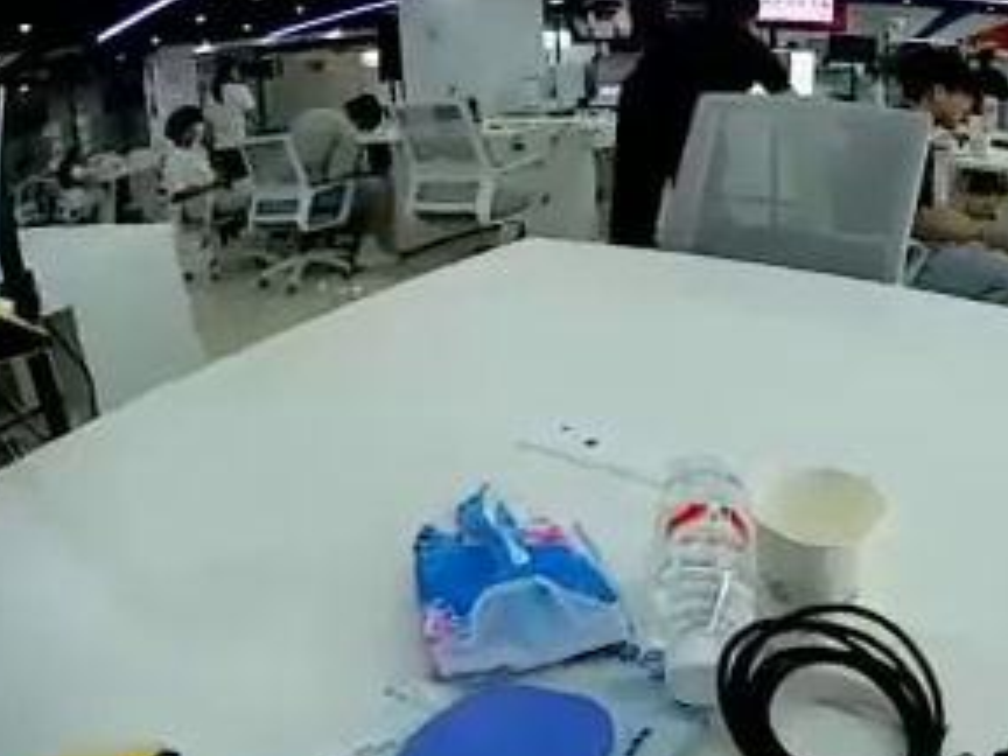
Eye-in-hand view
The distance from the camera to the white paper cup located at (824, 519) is 40 centimeters.
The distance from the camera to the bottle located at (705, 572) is 39 centimeters.
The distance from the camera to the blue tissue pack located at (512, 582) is 36 centimeters.
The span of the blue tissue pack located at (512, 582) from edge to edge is 10 centimeters.
